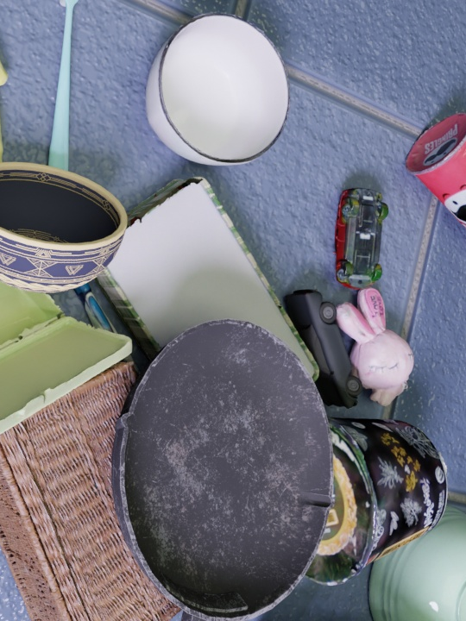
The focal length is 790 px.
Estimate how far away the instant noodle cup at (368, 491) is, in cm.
66.8
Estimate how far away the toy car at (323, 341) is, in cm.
69.3
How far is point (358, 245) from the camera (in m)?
0.696
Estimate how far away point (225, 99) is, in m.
0.598
